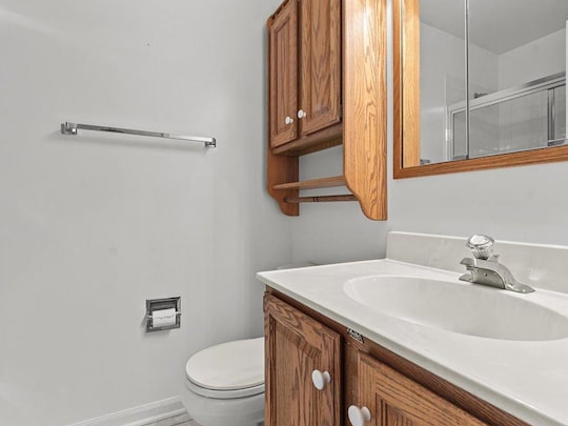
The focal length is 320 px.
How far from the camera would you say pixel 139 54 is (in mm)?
1508

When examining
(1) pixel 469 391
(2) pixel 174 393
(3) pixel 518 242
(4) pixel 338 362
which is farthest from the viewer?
(2) pixel 174 393

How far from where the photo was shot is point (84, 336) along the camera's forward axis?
4.60ft

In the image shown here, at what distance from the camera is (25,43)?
1.31m

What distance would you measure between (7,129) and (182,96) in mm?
726

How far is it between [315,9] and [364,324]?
1283 mm

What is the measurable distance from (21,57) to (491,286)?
1.83 metres

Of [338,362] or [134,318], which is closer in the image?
[338,362]

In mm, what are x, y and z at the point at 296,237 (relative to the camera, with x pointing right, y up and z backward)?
(69, -139, -1867)

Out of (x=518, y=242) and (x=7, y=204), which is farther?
(x=7, y=204)

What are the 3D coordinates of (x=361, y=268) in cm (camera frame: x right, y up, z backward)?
(24, -17, -102)

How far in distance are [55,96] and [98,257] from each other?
0.71 m

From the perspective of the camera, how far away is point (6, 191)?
1.27 metres

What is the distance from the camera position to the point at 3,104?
127 centimetres

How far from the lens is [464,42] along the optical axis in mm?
1031

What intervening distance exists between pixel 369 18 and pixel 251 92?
76 centimetres

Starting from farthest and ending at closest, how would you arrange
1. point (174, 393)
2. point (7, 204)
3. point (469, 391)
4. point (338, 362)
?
point (174, 393) → point (7, 204) → point (338, 362) → point (469, 391)

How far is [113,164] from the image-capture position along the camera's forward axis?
146 centimetres

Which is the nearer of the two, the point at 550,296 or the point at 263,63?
the point at 550,296

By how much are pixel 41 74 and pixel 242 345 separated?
4.72 feet

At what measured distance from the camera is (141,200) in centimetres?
151

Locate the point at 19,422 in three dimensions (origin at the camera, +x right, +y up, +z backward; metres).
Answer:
(-1.07, -0.84, -1.29)

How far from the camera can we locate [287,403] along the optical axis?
0.81m
